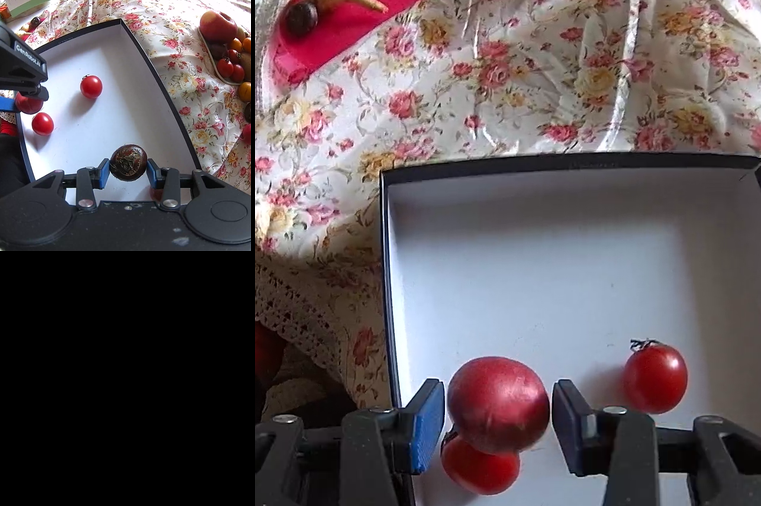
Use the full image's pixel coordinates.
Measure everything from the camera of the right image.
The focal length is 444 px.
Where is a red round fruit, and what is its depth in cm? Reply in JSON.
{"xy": [500, 404], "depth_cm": 12.9}
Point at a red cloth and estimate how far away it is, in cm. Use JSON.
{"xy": [356, 20], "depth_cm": 35.5}
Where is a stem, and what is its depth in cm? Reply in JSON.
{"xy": [644, 344], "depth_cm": 21.1}
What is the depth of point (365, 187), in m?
0.302
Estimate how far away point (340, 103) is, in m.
0.307
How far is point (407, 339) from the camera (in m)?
0.219
